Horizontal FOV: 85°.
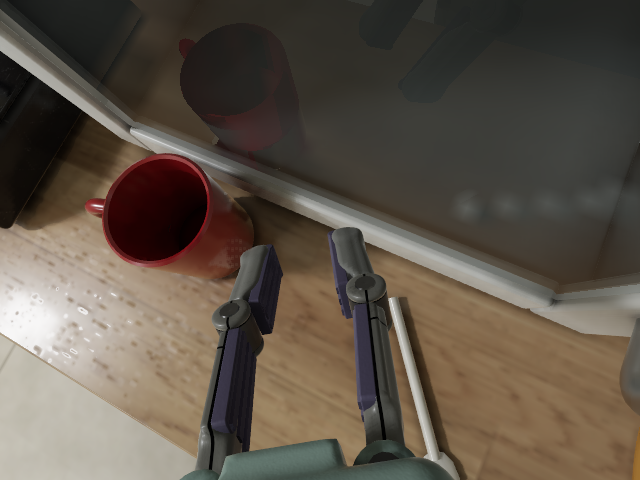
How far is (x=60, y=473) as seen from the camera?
113.6 centimetres

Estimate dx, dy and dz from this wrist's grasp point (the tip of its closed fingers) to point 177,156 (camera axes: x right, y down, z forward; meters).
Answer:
(-0.087, -0.068, 0.099)

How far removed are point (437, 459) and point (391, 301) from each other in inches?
4.40

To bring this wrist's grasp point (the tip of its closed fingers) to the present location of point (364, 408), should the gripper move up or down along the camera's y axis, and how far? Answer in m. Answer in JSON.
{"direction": "down", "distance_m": 0.022}

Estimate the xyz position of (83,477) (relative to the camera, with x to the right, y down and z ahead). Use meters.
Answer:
(-0.758, 0.761, 1.123)

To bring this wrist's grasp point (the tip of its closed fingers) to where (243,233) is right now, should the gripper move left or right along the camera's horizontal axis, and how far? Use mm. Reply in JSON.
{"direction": "left", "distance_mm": 54}

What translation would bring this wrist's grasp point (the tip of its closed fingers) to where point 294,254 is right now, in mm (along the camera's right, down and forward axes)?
(-16, -1, 169)

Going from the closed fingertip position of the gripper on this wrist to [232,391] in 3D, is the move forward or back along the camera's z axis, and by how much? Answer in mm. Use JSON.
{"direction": "back", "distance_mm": 47}

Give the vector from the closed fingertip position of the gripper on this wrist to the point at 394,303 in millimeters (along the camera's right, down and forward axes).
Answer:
(63, 36, 142)

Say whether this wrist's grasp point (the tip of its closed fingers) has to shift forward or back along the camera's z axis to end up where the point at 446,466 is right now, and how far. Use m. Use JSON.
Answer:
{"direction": "forward", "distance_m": 0.114}

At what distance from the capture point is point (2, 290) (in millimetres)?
328

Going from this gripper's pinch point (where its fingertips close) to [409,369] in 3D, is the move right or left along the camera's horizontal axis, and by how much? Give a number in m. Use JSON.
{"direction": "right", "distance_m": 0.072}

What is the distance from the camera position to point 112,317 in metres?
0.308

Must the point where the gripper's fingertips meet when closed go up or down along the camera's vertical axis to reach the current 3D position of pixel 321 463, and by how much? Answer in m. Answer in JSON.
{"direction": "down", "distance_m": 0.023}

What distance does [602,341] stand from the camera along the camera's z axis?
253 mm

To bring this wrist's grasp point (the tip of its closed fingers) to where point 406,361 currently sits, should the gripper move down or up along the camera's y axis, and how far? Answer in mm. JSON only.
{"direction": "down", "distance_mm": 77}

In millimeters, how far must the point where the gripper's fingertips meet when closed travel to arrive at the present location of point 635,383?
151

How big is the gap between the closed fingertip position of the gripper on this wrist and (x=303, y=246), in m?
0.170
